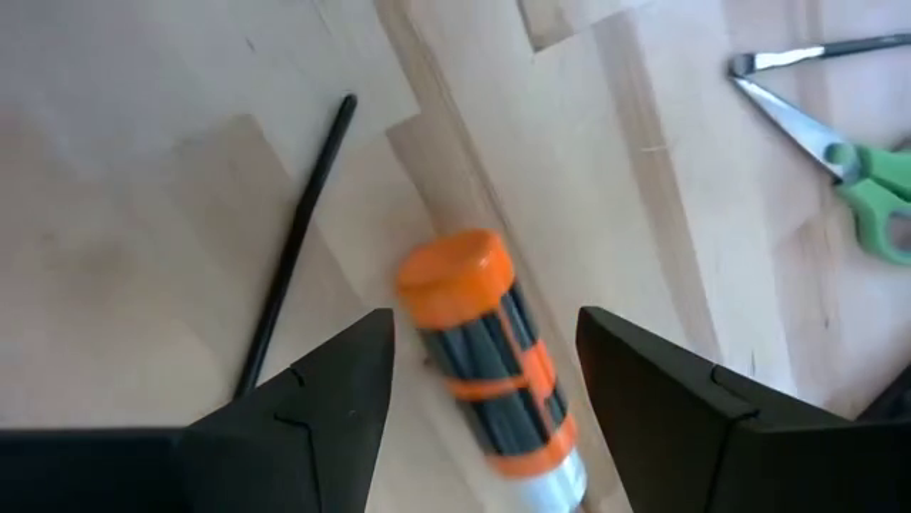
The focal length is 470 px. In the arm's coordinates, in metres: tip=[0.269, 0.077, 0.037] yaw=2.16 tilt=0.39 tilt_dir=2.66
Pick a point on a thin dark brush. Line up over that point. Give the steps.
Thin dark brush: at (292, 248)
Going straight down, the gripper lands at: (464, 307)
Gap right in the picture ≈ -0.045 m
Gap up in the picture ≈ 0.016 m
Picture right, in the arm's axes = (cos(yaw), sin(yaw)) = (cos(2.16), sin(2.16)) = (-0.556, 0.831)
Picture up, in the arm's axes = (-sin(yaw), cos(yaw)) = (-0.831, -0.556)
Move = gap right × picture right + gap up × picture up = -0.045 × (-0.556, 0.831) + 0.016 × (-0.831, -0.556) = (0.012, -0.046) m
Goal = tip + move = (0.269, 0.077) + (0.012, -0.046) = (0.281, 0.031) m
Distance to move = √(0.012² + (-0.046)²) = 0.048 m
Lined up to begin with (within 0.02 m)? 0.048 ≥ 0.02, so no
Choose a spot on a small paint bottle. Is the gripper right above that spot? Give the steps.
Small paint bottle: at (491, 362)
Going straight down, the gripper lands at: (464, 307)
Gap right in the picture ≈ 0.008 m
Gap up in the picture ≈ -0.017 m
Picture right, in the arm's axes = (cos(yaw), sin(yaw)) = (cos(2.16), sin(2.16)) = (-0.556, 0.831)
Picture up, in the arm's axes = (-sin(yaw), cos(yaw)) = (-0.831, -0.556)
Move = gap right × picture right + gap up × picture up = 0.008 × (-0.556, 0.831) + (-0.017) × (-0.831, -0.556) = (0.010, 0.016) m
Goal = tip + move = (0.269, 0.077) + (0.010, 0.016) = (0.279, 0.093) m
Distance to move = √(0.010² + 0.016²) = 0.019 m
Lined up (within 0.02 m)? 0.019 < 0.02, so yes
